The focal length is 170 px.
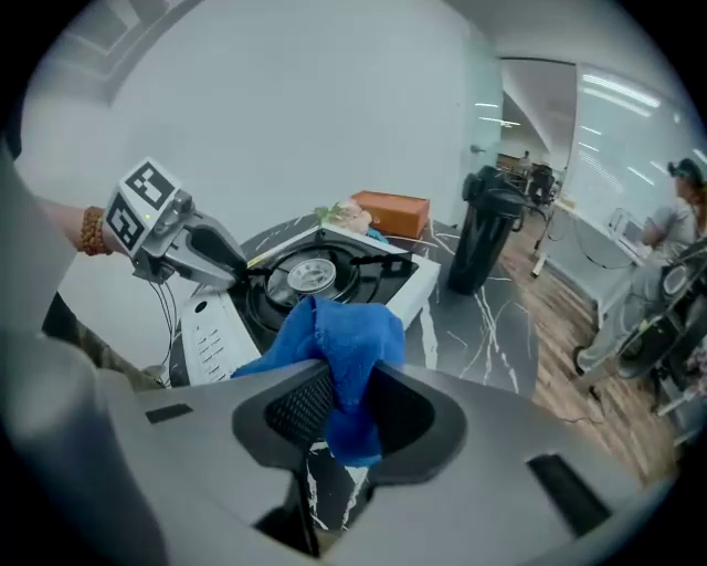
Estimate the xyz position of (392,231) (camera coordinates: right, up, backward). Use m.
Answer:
(0.113, 0.140, -0.472)

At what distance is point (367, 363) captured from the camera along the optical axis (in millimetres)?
97

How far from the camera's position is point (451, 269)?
302 millimetres

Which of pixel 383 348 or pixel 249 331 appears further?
pixel 249 331

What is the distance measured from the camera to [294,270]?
0.772 ft

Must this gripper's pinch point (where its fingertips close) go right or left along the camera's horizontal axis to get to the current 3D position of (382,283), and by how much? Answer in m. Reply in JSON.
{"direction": "right", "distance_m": 0.042}

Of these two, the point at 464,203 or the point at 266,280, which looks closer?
the point at 266,280

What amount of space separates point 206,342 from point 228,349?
3.9 cm

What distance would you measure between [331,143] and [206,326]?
1010mm

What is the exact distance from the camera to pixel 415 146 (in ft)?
3.346

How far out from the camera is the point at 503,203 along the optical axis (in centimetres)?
16.5

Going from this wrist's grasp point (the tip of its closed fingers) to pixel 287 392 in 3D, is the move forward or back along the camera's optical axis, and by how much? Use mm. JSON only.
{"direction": "back", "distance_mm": 45}

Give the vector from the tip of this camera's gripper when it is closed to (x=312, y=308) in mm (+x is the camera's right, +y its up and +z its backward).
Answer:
(-23, 32, -8)

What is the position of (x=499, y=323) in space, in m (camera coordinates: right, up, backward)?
(0.250, -0.076, -0.228)

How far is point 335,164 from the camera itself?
2.779 ft

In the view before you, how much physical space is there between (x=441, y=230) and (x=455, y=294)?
0.917 ft

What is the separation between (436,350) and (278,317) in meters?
0.213

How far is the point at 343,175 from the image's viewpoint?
35.82 inches

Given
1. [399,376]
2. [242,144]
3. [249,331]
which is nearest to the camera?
[399,376]

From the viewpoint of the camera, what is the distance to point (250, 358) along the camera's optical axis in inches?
5.36

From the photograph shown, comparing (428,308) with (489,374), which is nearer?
(489,374)

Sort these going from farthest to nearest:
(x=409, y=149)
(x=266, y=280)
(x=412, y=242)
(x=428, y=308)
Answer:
(x=409, y=149)
(x=412, y=242)
(x=428, y=308)
(x=266, y=280)

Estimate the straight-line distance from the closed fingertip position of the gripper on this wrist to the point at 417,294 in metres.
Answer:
0.120

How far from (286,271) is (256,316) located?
0.272ft

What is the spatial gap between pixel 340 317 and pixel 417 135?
1.466 metres

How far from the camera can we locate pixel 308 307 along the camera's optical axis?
115 millimetres

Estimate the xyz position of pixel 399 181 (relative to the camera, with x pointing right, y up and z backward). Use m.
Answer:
(0.342, 0.739, -1.140)
